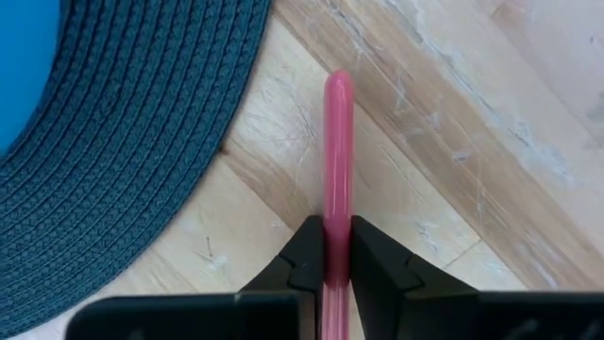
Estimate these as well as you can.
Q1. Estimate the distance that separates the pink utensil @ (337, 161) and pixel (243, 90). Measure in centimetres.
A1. 3.4cm.

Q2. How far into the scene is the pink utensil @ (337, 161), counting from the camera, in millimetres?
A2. 89mm.

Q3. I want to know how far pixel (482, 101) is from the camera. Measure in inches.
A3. 3.4in.

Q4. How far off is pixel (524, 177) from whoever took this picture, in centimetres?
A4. 8.9cm.

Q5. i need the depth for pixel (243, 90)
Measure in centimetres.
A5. 8.9cm.

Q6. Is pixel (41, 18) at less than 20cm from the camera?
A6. Yes.

